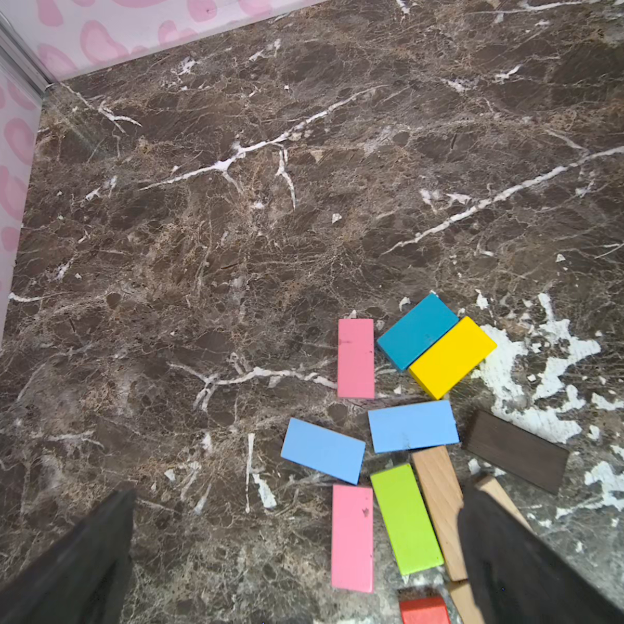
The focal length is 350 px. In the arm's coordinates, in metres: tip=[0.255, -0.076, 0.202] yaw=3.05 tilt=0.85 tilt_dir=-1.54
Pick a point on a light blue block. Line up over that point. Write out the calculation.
Light blue block: at (419, 425)
Spot straight below the gripper: (330, 474)
Gap right in the picture: about 0.066 m
Gap up in the picture: about 0.031 m
Picture right, in the arm's axes = (cos(yaw), sin(yaw)) = (cos(3.05), sin(3.05)) = (-0.996, 0.091)
Picture up, in the arm's axes = (-sin(yaw), cos(yaw)) = (-0.091, -0.996)
Move = gap right * picture right + gap up * picture up = 0.066 * (-0.996, 0.091) + 0.031 * (-0.091, -0.996) = (-0.069, -0.025) m
Target = tip + move = (0.255, -0.076) + (-0.069, -0.025) = (0.186, -0.101) m
Length of the move = sqrt((-0.069)^2 + (-0.025)^2) = 0.073 m
Lined up before the move (within 0.02 m)? 0.073 >= 0.02, so no
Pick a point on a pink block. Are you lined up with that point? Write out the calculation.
Pink block: at (353, 499)
Spot straight below the gripper: (330, 474)
Gap right in the picture: about 0.016 m
Gap up in the picture: about -0.015 m
Picture right, in the arm's axes = (cos(yaw), sin(yaw)) = (cos(3.05), sin(3.05)) = (-0.996, 0.091)
Picture up, in the arm's axes = (-sin(yaw), cos(yaw)) = (-0.091, -0.996)
Move = gap right * picture right + gap up * picture up = 0.016 * (-0.996, 0.091) + (-0.015) * (-0.091, -0.996) = (-0.015, 0.016) m
Target = tip + move = (0.255, -0.076) + (-0.015, 0.016) = (0.240, -0.060) m
Length of the move = sqrt((-0.015)^2 + 0.016^2) = 0.022 m
Lined up (within 0.02 m)? 0.022 >= 0.02, so no
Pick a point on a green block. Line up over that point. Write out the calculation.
Green block: at (395, 486)
Spot straight below the gripper: (330, 474)
Gap right in the picture: about 0.046 m
Gap up in the picture: about -0.007 m
Picture right, in the arm's axes = (cos(yaw), sin(yaw)) = (cos(3.05), sin(3.05)) = (-0.996, 0.091)
Picture up, in the arm's axes = (-sin(yaw), cos(yaw)) = (-0.091, -0.996)
Move = gap right * picture right + gap up * picture up = 0.046 * (-0.996, 0.091) + (-0.007) * (-0.091, -0.996) = (-0.045, 0.011) m
Target = tip + move = (0.255, -0.076) + (-0.045, 0.011) = (0.210, -0.065) m
Length of the move = sqrt((-0.045)^2 + 0.011^2) = 0.046 m
Lined up before the move (within 0.02 m)? 0.046 >= 0.02, so no
